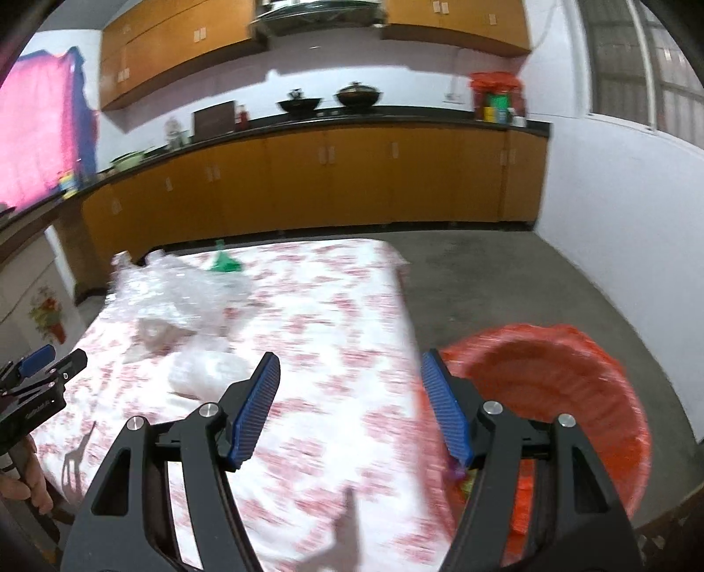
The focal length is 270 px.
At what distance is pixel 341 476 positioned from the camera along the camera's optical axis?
17.3 cm

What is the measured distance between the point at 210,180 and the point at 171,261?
1591 millimetres

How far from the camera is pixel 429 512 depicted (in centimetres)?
14.1

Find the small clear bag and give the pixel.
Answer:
[203,372]

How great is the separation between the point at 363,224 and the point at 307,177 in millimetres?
480

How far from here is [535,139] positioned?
1.35 m

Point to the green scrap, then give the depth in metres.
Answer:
[224,262], 0.374 metres

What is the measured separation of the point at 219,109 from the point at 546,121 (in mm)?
2535

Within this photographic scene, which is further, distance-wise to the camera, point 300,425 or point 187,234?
point 187,234

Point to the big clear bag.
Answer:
(177,295)

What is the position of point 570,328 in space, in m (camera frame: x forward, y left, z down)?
(0.264, -0.284, 0.054)

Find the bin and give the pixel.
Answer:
[549, 382]

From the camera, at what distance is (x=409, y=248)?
1599 millimetres

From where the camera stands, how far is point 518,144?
54.69 inches

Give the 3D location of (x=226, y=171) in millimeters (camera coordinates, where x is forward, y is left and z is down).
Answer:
(1526, 818, -749)

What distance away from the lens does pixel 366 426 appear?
0.21 metres

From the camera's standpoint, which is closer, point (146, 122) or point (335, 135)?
point (335, 135)

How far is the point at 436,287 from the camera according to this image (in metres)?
1.26

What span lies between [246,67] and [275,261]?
2144 mm

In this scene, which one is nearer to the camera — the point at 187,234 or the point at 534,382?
the point at 534,382

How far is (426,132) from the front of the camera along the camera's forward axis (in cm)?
141.1
